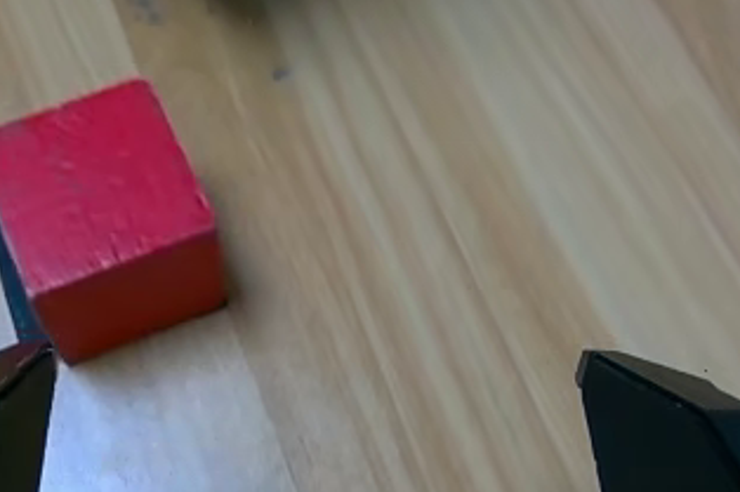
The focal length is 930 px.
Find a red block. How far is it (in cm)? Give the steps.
Position in the image: (102, 210)
Edge pixels: (62, 107), (150, 333)
Size in pixels = √((150 − 62)² + (333 − 107)²) = 243 px
Physical size ≈ 5.2 cm
Depth = focal length × physical size ÷ size in pixels = 930 × 5.2 ÷ 243 = 19.9 cm
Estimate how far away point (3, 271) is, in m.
0.22
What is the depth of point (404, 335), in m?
0.21
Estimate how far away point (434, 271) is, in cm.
22.0
